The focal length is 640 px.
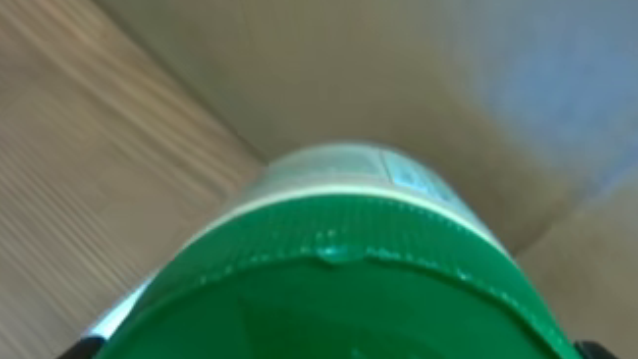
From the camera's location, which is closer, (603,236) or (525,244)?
(603,236)

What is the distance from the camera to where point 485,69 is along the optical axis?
24.1 centimetres

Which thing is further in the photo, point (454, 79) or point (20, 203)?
point (20, 203)

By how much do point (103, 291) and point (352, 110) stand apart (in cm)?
13.5

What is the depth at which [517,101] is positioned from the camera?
0.239 m

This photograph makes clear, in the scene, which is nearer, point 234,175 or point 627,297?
point 627,297

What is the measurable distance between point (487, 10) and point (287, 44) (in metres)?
0.111

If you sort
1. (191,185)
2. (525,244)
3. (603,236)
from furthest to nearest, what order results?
1. (191,185)
2. (525,244)
3. (603,236)

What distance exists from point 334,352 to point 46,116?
284 millimetres

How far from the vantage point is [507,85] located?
23.8 centimetres

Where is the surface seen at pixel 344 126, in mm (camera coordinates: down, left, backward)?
(-26, -13, -309)

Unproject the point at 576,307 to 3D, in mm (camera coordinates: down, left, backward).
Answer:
(55, -112, -272)

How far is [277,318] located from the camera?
0.216 feet

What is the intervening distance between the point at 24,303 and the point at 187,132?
0.113 meters

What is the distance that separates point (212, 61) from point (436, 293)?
30.7 cm

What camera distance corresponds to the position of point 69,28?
34.6 cm

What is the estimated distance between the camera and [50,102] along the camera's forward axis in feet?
1.040

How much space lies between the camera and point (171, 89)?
1.134 feet

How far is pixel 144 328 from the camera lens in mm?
67

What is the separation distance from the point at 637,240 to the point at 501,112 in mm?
70

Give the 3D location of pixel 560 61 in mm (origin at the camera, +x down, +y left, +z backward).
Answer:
(-42, -86, -218)

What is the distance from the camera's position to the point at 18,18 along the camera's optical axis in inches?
13.30

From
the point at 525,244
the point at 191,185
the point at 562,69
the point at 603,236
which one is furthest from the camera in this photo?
the point at 191,185
